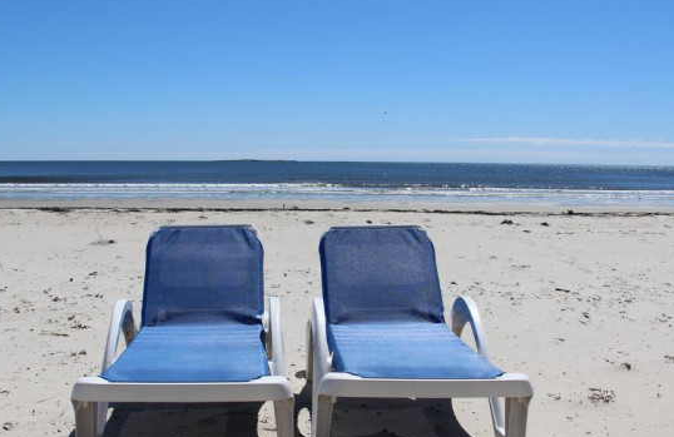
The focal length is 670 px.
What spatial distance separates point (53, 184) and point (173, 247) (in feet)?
101

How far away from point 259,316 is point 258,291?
7.6 inches

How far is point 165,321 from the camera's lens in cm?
431

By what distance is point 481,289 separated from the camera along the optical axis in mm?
7235

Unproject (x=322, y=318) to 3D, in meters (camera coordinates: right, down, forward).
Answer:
(-0.09, 0.62, 4.11)

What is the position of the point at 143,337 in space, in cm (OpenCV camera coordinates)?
(-114, 70, 389)

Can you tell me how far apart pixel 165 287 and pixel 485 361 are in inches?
85.1

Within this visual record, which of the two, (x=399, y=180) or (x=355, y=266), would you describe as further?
(x=399, y=180)

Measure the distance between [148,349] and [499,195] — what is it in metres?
23.8

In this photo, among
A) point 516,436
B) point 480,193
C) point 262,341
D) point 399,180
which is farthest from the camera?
point 399,180

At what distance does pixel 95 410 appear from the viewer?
10.9 ft

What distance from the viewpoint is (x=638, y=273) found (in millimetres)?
8333

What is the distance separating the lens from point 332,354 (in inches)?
146

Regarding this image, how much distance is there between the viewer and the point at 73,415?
3.84 m

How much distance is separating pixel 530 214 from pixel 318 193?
12.0 m

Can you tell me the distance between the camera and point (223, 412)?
400 centimetres

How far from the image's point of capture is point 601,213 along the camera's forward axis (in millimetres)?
17375

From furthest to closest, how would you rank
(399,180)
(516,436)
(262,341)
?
(399,180), (262,341), (516,436)

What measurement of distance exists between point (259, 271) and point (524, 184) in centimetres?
3620

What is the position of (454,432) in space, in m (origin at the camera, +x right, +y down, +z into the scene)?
(0.67, 1.22, 3.81)

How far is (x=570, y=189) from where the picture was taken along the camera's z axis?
106 ft

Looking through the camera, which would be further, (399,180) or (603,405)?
(399,180)

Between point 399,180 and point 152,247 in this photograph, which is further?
point 399,180
